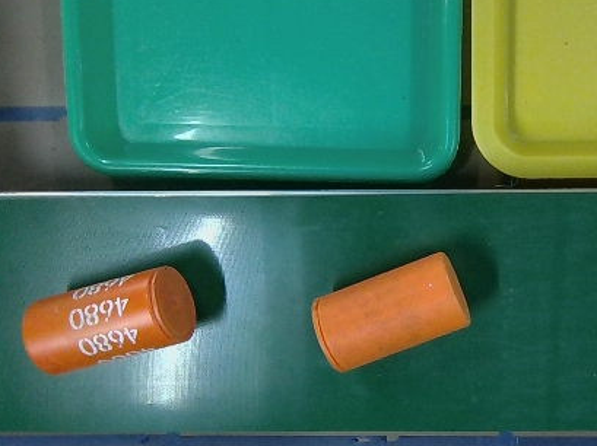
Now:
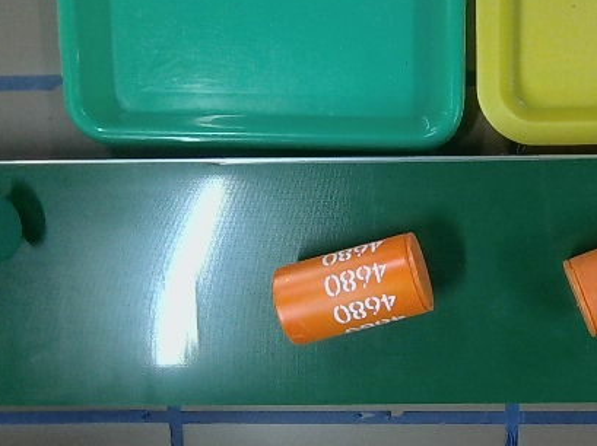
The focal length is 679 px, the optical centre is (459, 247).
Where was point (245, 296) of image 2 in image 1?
[245, 326]
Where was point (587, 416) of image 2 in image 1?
[579, 441]
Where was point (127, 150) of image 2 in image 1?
[129, 180]
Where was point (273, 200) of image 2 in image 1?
[273, 232]
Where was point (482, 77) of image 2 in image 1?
[477, 112]
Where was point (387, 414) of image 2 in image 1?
[383, 439]
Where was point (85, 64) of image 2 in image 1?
[89, 97]
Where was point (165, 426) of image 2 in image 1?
out of view
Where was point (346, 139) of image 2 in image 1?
[344, 171]
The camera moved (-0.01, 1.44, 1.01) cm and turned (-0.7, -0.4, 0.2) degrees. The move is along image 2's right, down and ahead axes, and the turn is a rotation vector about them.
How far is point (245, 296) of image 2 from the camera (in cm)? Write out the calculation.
In image 1: (245, 326)
Lens distortion: small
Corrected for the turn = (245, 326) rotated by (0.7, 0.4, -0.2) degrees = (251, 318)
Disparity in y = 318 - 296 = 22 px
Pixels from centre = 318 - 247 = 71 px
Depth = (focal length * move down - pixels from centre * move ahead) / disparity = (679 * 1.44 - 71 * 1.01) / 22 = (977.76 - 71.71) / 22 = 906.05 / 22 = 41.2 cm
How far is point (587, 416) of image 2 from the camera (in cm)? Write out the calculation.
In image 1: (579, 441)
Lens distortion: small
Corrected for the turn = (579, 441) rotated by (0.7, 0.4, -0.2) degrees = (584, 432)
Disparity in y = 432 - 416 = 16 px
Pixels from centre = 432 - 247 = 185 px
Depth = (focal length * move down - pixels from centre * move ahead) / disparity = (679 * 1.44 - 185 * 1.01) / 16 = (977.76 - 186.85) / 16 = 790.91 / 16 = 49.4 cm
